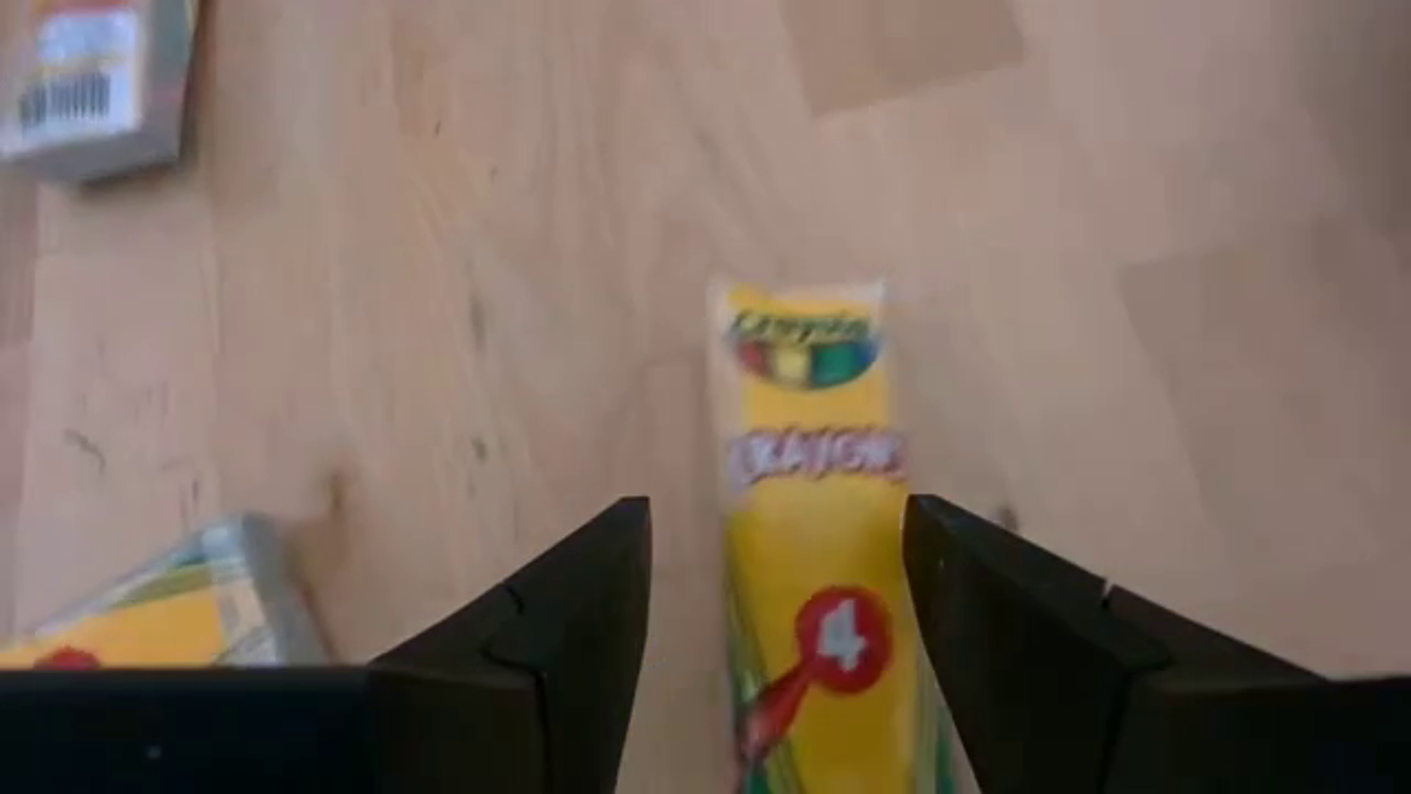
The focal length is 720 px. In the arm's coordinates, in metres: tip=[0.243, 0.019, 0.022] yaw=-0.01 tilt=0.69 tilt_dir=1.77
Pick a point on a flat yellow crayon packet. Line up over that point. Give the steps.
Flat yellow crayon packet: pixel (821, 508)
Spot straight below the gripper: (782, 524)
Offset right in the picture ≈ 0.006 m
Offset up in the picture ≈ 0.003 m
Picture right, in the arm's axes = (cos(yaw), sin(yaw)) = (cos(-0.01), sin(-0.01)) = (1.000, -0.010)
Picture up, in the arm's axes = (-sin(yaw), cos(yaw)) = (0.010, 1.000)
Move = offset right × picture right + offset up × picture up = 0.006 × (1.000, -0.010) + 0.003 × (0.010, 1.000) = (0.006, 0.003) m
Target = tip + move = (0.243, 0.019) + (0.006, 0.003) = (0.249, 0.022) m
Length of the move = √(0.006² + 0.003²) = 0.007 m
Lined up before moving (within 0.02 m)? 0.007 < 0.02, so yes
